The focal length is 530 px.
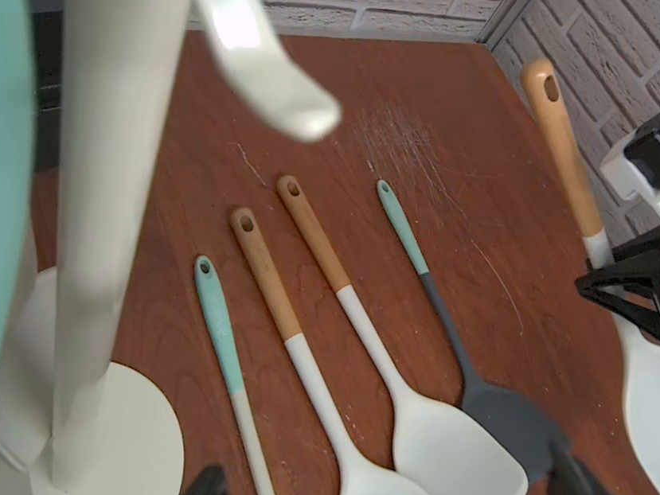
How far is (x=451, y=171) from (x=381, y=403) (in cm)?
29.9

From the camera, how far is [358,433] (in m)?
0.467

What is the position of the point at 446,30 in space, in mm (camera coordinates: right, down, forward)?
(191, -331, 823)

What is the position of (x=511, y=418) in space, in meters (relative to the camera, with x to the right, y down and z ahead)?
(0.176, 0.151, 0.517)

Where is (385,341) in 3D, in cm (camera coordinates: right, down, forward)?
(5.6, 8.0, 51.6)

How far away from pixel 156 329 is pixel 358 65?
410mm

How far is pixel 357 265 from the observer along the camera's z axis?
54.2cm

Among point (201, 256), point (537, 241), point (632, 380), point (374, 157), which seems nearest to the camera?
point (632, 380)

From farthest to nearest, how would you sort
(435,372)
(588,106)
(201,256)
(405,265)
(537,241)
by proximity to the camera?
1. (588,106)
2. (537,241)
3. (405,265)
4. (435,372)
5. (201,256)

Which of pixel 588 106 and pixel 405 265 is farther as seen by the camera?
pixel 588 106

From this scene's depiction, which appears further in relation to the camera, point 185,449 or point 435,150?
point 435,150

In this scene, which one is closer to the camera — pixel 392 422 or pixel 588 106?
pixel 392 422

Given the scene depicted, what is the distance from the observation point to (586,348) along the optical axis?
2.005 feet

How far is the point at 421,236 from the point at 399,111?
0.177 m

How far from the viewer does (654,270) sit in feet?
1.116

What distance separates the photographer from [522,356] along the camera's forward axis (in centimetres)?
57.0

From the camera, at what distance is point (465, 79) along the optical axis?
77.2cm

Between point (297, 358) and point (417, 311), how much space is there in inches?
5.53

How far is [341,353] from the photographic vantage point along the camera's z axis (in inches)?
19.42

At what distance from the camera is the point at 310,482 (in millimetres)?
438

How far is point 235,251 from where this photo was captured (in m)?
0.503

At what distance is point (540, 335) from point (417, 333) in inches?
6.31

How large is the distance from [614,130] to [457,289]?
0.374m
